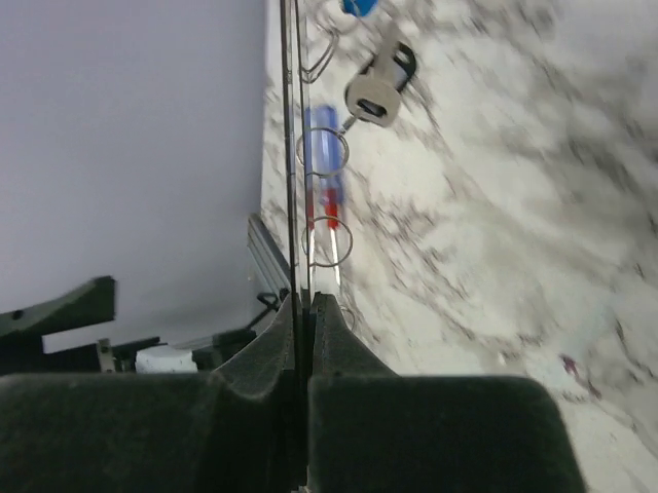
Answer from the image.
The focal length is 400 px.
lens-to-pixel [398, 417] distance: 3.0 centimeters.
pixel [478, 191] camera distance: 24.6 centimeters.
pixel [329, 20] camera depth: 38.0 centimeters.
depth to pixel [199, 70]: 57.5 centimeters.
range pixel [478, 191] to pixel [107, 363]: 31.6 centimeters.
